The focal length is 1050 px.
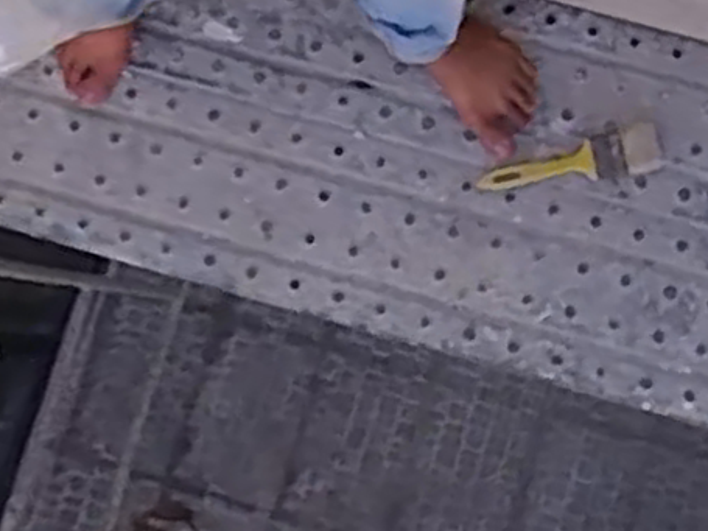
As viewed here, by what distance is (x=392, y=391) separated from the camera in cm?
286.7

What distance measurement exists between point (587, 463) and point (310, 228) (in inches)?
66.95

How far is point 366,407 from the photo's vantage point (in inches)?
113.74

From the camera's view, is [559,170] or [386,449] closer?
[559,170]

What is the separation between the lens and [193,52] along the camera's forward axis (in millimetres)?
1282

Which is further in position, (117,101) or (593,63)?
(117,101)

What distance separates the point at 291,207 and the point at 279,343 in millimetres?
1765

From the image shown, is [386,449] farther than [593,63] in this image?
Yes

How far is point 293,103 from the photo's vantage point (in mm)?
1245

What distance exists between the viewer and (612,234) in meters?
1.126

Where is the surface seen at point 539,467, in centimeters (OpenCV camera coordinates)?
(47.9, 52.9, 274.1)

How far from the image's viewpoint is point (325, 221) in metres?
1.219

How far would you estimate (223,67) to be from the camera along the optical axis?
1.272 m

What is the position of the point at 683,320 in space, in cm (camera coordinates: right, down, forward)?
(35.3, 6.1, 110.3)

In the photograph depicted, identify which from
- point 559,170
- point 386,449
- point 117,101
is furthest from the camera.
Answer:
point 386,449

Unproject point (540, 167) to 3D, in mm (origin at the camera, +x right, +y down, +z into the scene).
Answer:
(205, -108, 1159)

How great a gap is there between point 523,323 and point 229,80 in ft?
1.438

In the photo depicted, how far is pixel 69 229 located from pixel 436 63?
0.454 metres

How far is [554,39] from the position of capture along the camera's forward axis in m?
1.174

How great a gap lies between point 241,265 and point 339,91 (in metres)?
0.222

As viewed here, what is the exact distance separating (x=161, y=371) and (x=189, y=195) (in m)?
1.732

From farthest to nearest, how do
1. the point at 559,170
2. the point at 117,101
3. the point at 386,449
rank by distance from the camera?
the point at 386,449 → the point at 117,101 → the point at 559,170

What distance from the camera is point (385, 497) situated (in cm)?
286.7
